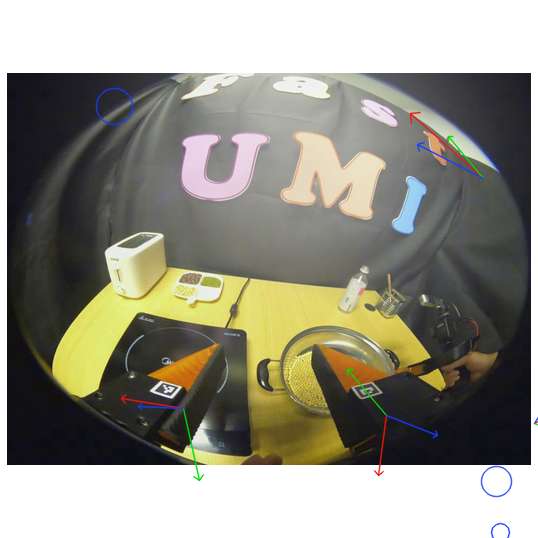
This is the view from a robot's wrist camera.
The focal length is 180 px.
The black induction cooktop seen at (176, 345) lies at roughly 27.4cm from the camera.
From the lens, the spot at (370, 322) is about 50.6cm away.
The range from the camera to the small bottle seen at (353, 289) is 50.8cm.
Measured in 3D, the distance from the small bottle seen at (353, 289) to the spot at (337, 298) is 13.8cm.
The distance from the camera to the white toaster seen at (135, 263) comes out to 37.0cm.
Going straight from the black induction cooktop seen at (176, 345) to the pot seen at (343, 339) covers 36.4cm.
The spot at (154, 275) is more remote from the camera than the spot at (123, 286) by 11.2cm.
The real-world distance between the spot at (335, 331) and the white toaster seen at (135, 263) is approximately 54.3cm.
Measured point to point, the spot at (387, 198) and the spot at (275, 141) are 46.8cm apart.
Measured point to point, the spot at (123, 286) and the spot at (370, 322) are 79.0cm apart.
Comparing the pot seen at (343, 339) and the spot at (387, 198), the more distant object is the spot at (387, 198).
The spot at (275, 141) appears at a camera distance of 42.4cm.
